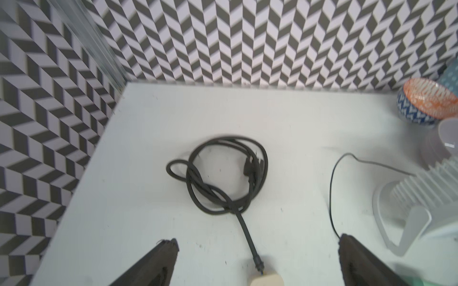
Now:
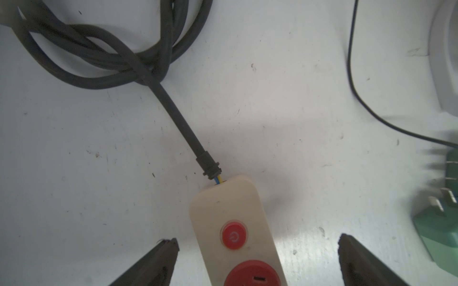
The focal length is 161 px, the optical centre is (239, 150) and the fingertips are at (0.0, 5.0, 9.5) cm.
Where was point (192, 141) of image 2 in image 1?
[251, 247]
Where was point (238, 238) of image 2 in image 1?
out of view
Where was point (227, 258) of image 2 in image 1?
out of view
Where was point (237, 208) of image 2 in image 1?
out of view
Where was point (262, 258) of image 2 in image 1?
out of view
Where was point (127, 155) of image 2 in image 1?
[214, 248]
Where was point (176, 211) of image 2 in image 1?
out of view
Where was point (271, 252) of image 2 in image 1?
out of view
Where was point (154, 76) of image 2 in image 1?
[239, 211]
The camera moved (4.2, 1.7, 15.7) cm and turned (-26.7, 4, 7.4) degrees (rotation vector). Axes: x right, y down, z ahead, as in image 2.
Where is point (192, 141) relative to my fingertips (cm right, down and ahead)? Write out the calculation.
Same point in image 1: (251, 247)
Lens distortion: small
Corrected for the turn = (251, 247) rotated by (26.7, -4, -7.4) degrees = (245, 161)
Disparity in x = 245 − 192 = 53 px
Pixels from centre = 245 − 239 = 6 px
Depth = (focal length × move right − pixels from centre × move ahead) ÷ disparity = (161 × 4.2 − 6 × 15.7) ÷ 53 = (676.2 − 94.2) ÷ 53 = 582 ÷ 53 = 11.0 cm
Right of the camera = (x − centre x) × depth ÷ focal length = (192 − 239) × 11.0 ÷ 161 = -3.2 cm
Down from the camera = (y − centre y) × depth ÷ focal length = (141 − 150) × 11.0 ÷ 161 = -0.6 cm
Offset = (right, down, depth) − fingertips = (-3.2, -0.6, 11.0) − (0.0, 5.0, 9.5) = (-3.2, -5.6, 1.5) cm
Would closing now pinch that exact spot? no
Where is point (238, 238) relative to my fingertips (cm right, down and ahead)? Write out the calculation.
Same point in image 1: out of view, so can't triangulate
Estimated depth ≈ 10.6 cm
Right of the camera ≈ -0.1 cm
Down from the camera ≈ 5.4 cm
Offset = (right, down, depth) − fingertips = (-0.1, 5.4, 10.6) − (0.0, 5.0, 9.5) = (-0.1, 0.4, 1.1) cm
Would closing now pinch that exact spot? maybe
